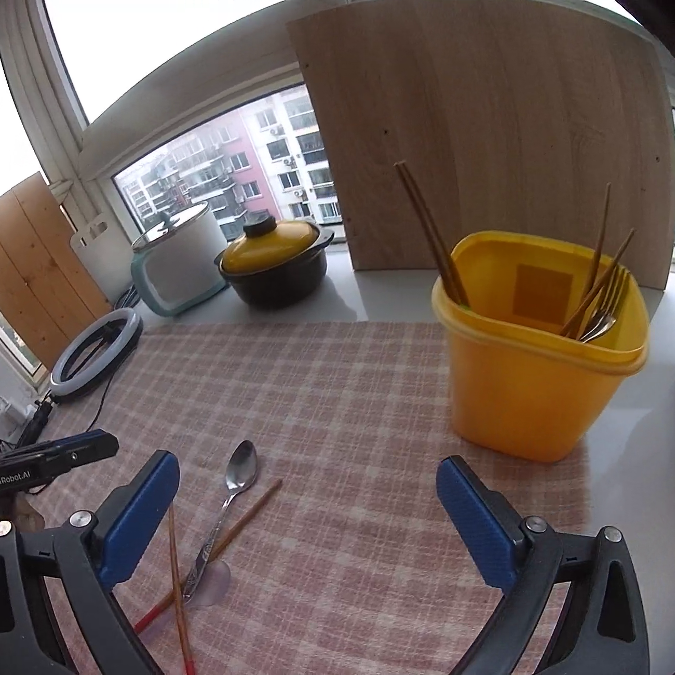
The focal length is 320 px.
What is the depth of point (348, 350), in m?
0.364
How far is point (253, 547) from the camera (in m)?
0.234
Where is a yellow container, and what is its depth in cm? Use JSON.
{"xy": [528, 388], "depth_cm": 15.2}
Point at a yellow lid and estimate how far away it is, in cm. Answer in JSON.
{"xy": [268, 242], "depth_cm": 42.2}
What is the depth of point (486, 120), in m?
0.258
